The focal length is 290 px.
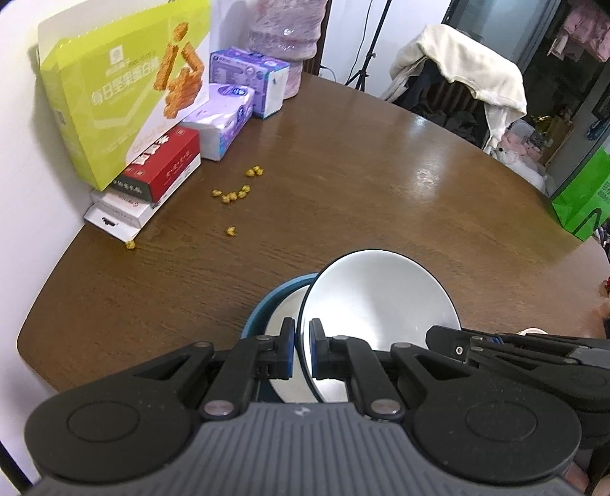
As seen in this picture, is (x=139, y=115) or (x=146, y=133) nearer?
(x=139, y=115)

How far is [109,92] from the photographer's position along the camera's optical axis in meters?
0.193

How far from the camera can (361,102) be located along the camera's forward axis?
2.015 feet

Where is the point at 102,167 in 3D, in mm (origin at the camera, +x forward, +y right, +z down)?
(243, -218, -94)

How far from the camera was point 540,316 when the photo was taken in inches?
15.09

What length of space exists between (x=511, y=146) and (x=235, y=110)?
3.505 metres

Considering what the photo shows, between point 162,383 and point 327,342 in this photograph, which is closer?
point 162,383

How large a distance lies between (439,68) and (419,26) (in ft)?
1.799

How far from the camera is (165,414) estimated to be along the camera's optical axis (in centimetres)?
5.4

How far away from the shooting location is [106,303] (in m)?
0.257

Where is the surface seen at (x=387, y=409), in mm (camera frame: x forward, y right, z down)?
(60, 20, 37)

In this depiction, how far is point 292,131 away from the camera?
1.578 feet

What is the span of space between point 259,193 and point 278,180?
0.039 m

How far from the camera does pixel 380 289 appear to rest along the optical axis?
0.199 m

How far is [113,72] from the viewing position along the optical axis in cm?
18.3

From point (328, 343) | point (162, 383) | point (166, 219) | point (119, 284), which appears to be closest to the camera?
point (162, 383)

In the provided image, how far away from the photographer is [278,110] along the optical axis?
0.506 metres

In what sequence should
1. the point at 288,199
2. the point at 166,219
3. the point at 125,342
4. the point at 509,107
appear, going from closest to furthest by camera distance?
1. the point at 125,342
2. the point at 166,219
3. the point at 288,199
4. the point at 509,107

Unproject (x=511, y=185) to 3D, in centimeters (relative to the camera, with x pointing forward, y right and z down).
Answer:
(60.5, 56.1, -18.7)

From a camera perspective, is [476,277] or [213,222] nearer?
[213,222]

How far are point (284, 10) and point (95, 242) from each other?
1.553 ft

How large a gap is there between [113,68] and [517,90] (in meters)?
1.608

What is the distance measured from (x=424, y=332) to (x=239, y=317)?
7.18 inches
